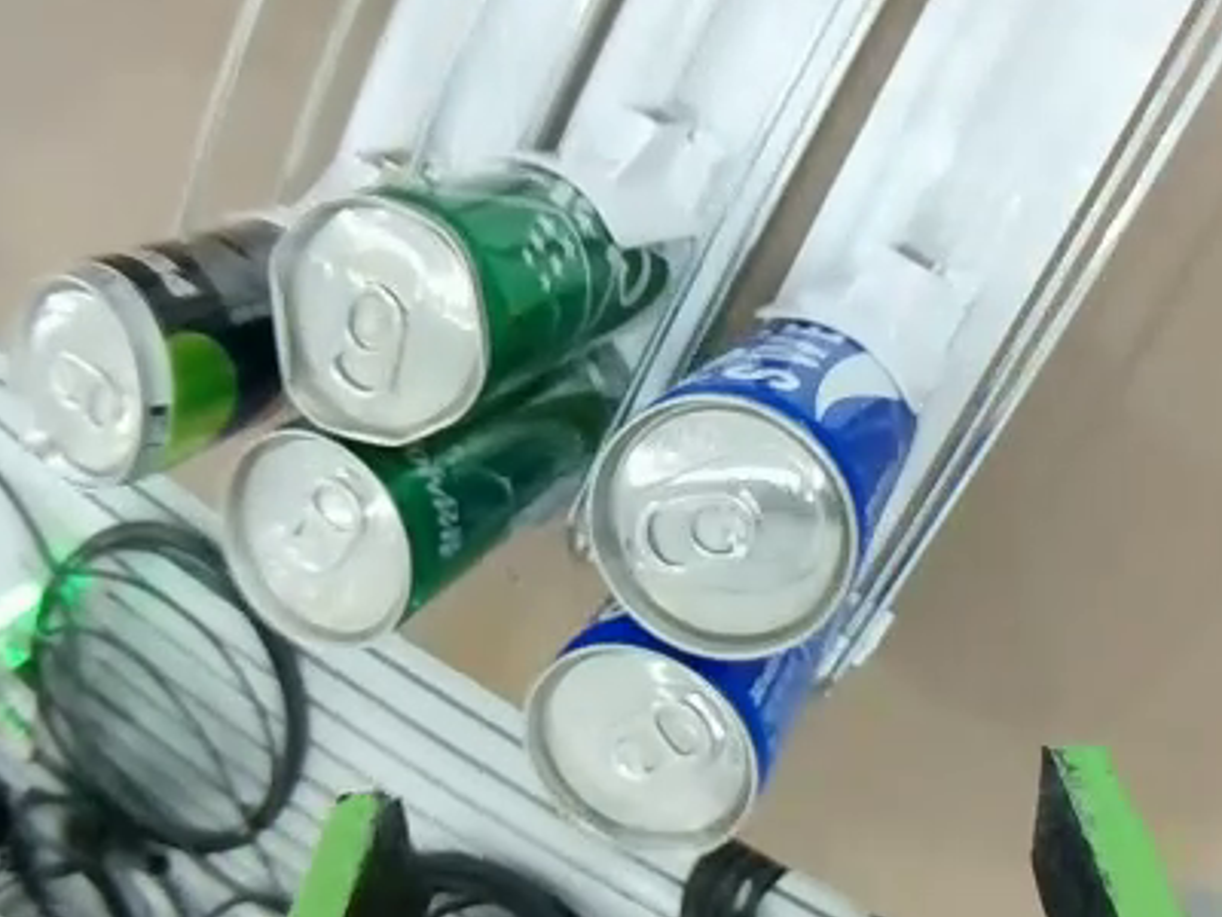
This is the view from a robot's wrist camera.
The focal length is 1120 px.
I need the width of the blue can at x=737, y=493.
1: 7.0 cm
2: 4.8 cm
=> 2
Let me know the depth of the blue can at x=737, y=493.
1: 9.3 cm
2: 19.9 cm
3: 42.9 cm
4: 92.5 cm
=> 2
